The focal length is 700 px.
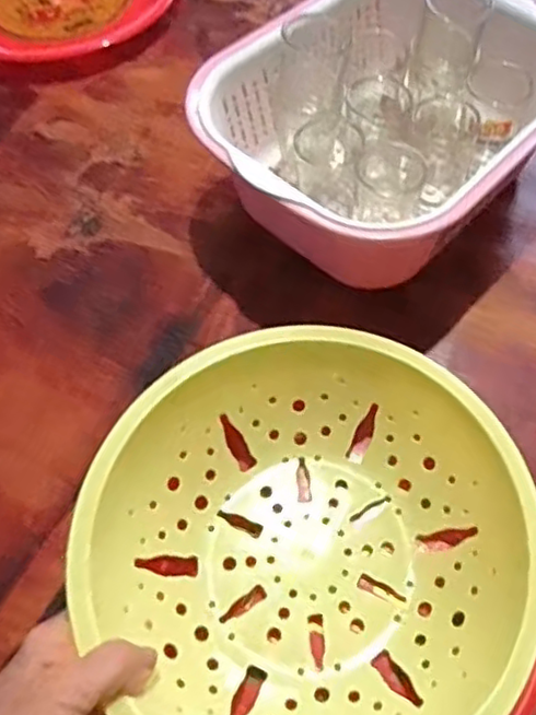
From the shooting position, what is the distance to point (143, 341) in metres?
0.55

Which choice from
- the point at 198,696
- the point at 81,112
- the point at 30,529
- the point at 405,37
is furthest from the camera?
the point at 81,112

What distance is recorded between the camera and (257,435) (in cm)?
47.3

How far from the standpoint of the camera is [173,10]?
0.73m

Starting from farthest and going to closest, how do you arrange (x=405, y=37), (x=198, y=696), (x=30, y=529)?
(x=405, y=37), (x=30, y=529), (x=198, y=696)

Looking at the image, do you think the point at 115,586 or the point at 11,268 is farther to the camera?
the point at 11,268

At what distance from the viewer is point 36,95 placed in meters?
0.70

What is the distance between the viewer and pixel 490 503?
0.42 meters

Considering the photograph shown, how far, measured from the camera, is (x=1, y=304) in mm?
568

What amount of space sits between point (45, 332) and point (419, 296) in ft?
0.95

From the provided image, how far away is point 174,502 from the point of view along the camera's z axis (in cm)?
44.8

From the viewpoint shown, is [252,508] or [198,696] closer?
[198,696]

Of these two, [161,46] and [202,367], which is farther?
[161,46]

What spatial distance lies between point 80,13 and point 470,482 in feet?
2.11

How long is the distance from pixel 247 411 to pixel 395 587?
0.473 feet

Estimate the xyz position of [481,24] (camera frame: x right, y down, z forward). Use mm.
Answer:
(172, -268, 525)

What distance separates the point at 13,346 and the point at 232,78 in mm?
265

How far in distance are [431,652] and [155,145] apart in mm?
486

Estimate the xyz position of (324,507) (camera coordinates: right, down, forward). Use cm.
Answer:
(3.8, 9.6, 45.8)

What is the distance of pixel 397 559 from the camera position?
442mm

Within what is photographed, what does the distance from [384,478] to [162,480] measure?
5.65 inches

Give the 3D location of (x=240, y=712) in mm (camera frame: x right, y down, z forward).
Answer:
(-13, 188, 391)

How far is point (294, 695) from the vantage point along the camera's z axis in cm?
40.5
